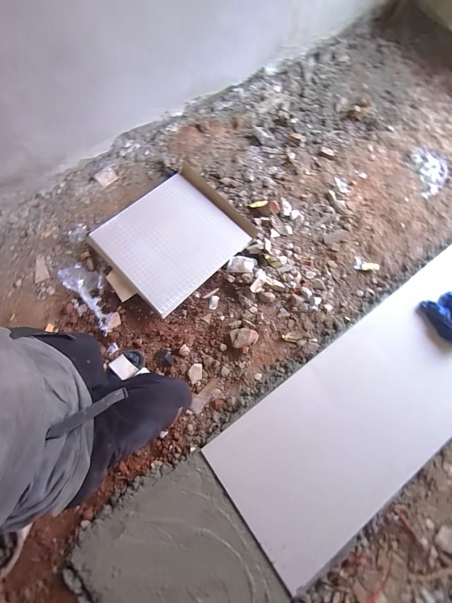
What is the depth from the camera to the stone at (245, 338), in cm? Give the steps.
Opposite edges: (229, 337), (258, 337)
True size across the view ~ 13.9 cm
Size in the image = 258 - 229 = 29 px
Focal length ~ 260 px
Depth = focal length * true size / size in the image = 260 * 13.9 / 29 = 124.6 cm
